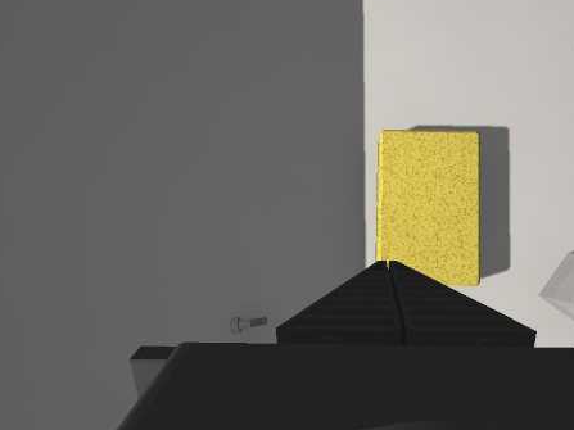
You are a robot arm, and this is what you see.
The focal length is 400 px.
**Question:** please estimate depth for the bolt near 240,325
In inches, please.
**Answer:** 11.8 inches.

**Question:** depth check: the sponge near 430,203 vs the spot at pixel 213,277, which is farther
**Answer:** The spot at pixel 213,277.

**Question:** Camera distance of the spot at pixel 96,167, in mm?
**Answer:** 339 millimetres.

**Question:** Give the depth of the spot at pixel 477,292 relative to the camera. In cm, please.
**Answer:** 28.1 centimetres.

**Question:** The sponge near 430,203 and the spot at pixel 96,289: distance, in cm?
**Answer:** 25.8 centimetres.

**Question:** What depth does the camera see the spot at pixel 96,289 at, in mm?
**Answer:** 329 millimetres.

